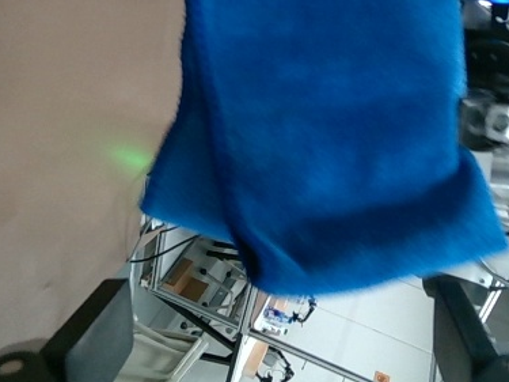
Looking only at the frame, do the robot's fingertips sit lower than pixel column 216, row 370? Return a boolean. False
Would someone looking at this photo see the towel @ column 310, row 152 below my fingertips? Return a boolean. False
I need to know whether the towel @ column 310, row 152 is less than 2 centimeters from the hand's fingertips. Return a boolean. False
